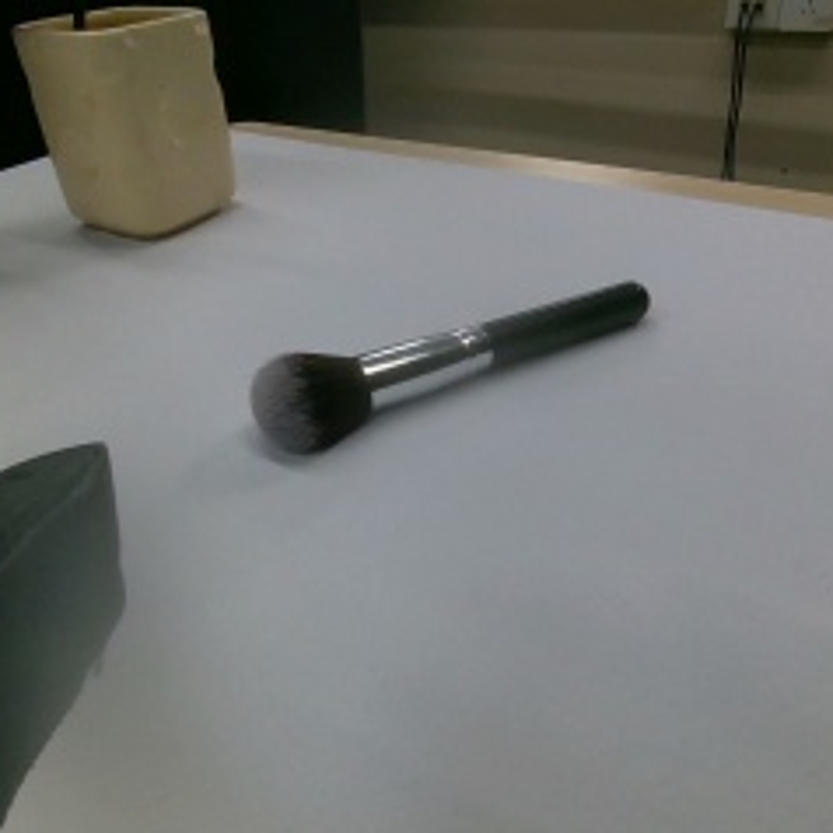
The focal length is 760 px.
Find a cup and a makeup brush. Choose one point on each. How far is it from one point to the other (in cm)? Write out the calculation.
Cup: pixel (124, 89), depth ≈ 38.1 cm
Makeup brush: pixel (316, 390), depth ≈ 25.1 cm
Offset in the image plane ≈ 19.4 cm
Depth offset = 38.1 - 25.1 = 13.0 cm
Total distance = √(offset in the image plane² + depth offset²) = √(19.4² + 13.0²) = 23.4 cm
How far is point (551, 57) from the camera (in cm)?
149.9
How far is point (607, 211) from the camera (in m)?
0.419
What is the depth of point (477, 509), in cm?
22.9
